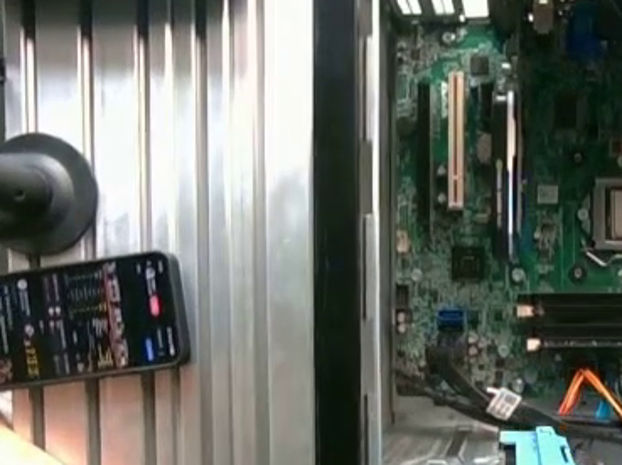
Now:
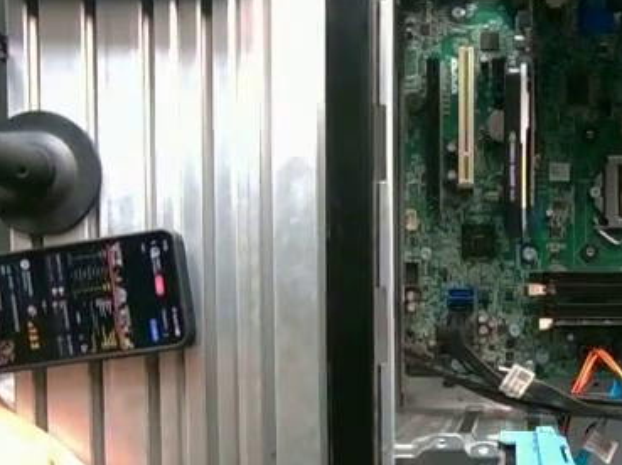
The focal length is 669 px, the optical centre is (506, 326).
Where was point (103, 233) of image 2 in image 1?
[99, 254]
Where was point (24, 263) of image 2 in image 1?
[21, 284]
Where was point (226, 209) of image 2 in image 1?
[220, 230]
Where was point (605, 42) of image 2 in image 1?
[593, 67]
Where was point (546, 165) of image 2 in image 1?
[535, 188]
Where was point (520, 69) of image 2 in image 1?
[506, 97]
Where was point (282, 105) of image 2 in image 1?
[275, 127]
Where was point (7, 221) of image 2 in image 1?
[5, 242]
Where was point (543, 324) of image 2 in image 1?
[531, 345]
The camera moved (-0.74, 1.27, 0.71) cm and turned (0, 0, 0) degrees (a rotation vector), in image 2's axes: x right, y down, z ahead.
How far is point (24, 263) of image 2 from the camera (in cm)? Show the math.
Match in image 1: (21, 284)
Lens distortion: too large to triangulate
Depth ≈ 43.9 cm
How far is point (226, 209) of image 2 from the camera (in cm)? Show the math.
Match in image 1: (220, 230)
Lens distortion: small
Without the rotation = (220, 230) rotated by (0, 0, 0) degrees = (220, 230)
Shift in y = 230 - 209 = 21 px
Pixels from centre = 230 - 326 = -96 px
Depth = (focal length · move down - pixels from centre · move ahead) / shift = (669 · 1.27 - (-96) · 0.71) / 21 = (849.63 - (-68.16)) / 21 = 917.79 / 21 = 43.7 cm
